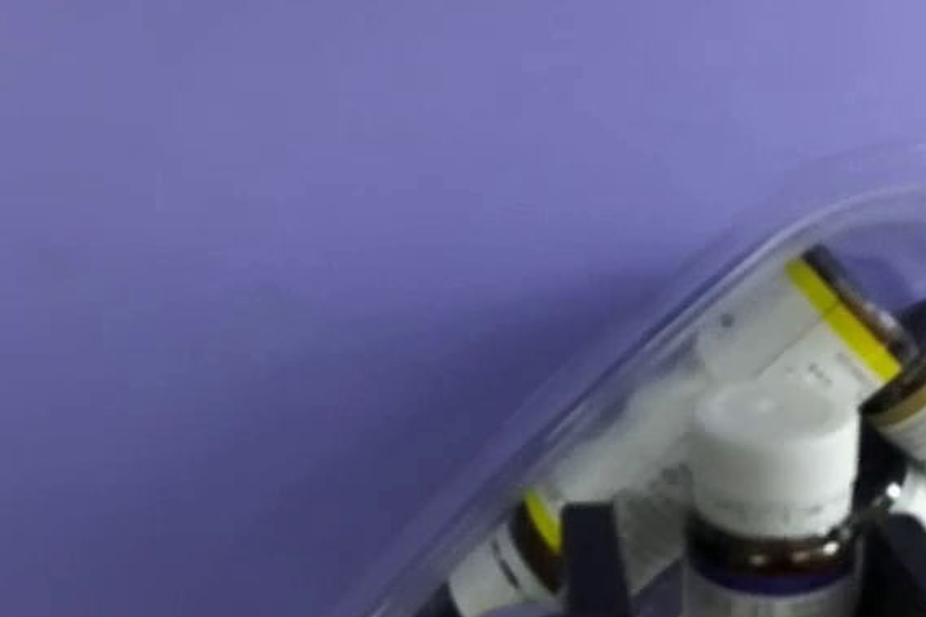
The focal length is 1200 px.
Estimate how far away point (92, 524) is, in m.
0.235
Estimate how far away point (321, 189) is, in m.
0.210
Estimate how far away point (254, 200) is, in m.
0.211
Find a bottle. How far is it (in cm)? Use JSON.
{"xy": [773, 439], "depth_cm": 15.4}
